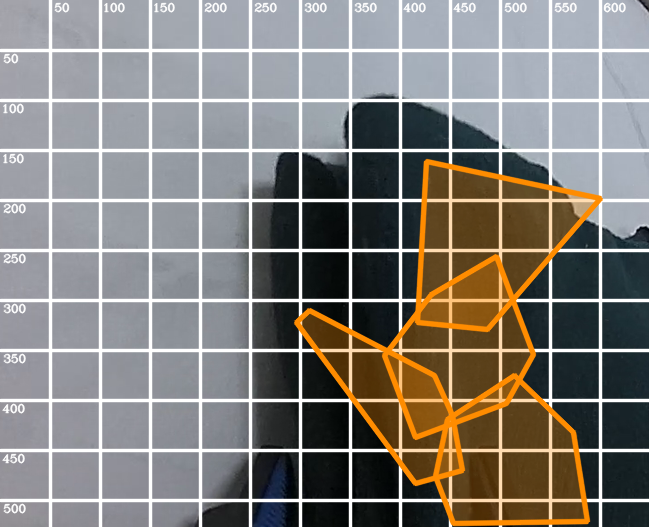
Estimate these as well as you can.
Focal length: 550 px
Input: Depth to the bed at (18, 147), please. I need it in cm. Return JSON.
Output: {"value_cm": 11.8}
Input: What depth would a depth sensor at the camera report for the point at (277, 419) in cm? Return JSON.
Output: {"value_cm": 12.5}
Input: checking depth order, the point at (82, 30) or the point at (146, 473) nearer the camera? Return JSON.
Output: {"value": "point at (146, 473)"}
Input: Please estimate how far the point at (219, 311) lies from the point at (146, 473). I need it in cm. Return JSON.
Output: {"value_cm": 4.3}
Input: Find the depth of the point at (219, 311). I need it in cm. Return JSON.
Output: {"value_cm": 13.0}
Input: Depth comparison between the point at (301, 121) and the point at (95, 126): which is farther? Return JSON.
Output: {"value": "point at (301, 121)"}
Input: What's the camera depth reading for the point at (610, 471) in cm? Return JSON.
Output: {"value_cm": 12.8}
